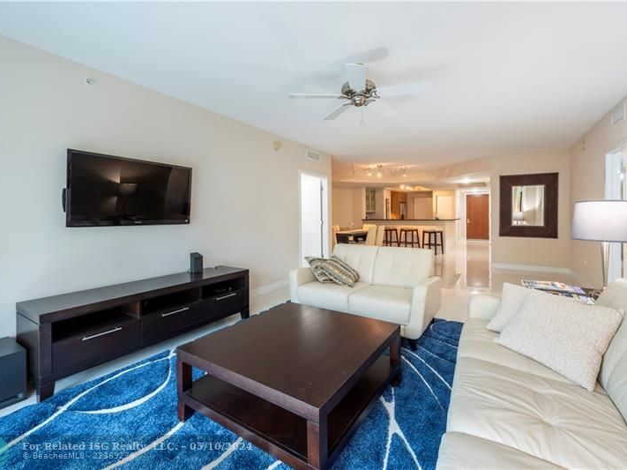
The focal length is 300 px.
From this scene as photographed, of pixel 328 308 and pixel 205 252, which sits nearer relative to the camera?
pixel 328 308

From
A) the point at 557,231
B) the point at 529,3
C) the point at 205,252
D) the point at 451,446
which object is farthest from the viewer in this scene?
the point at 557,231

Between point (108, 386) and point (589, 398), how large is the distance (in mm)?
2786

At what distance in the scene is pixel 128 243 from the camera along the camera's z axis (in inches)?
120

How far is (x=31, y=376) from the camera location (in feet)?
7.36

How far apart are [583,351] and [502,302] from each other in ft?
1.91

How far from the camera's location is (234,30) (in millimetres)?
2184

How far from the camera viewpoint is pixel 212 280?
3142mm

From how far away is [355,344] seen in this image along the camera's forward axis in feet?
5.97

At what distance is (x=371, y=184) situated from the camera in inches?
371

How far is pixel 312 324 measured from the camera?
220 centimetres

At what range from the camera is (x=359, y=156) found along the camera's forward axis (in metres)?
6.62

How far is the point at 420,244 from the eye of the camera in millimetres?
8856

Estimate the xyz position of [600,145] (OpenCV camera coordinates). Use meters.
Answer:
(4.06, -1.26, 4.06)

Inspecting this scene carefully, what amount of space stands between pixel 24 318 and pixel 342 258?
112 inches

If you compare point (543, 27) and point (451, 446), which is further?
point (543, 27)

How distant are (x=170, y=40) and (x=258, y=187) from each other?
238cm

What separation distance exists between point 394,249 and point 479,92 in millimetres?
1925

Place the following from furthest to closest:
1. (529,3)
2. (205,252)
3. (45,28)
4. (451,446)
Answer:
(205,252) → (45,28) → (529,3) → (451,446)

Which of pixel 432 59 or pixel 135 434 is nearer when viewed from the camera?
pixel 135 434

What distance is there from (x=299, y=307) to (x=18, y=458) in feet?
5.77

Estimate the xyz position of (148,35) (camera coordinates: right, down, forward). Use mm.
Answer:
(-1218, -1480, 2288)

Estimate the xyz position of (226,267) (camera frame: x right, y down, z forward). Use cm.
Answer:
(-105, 40, 370)
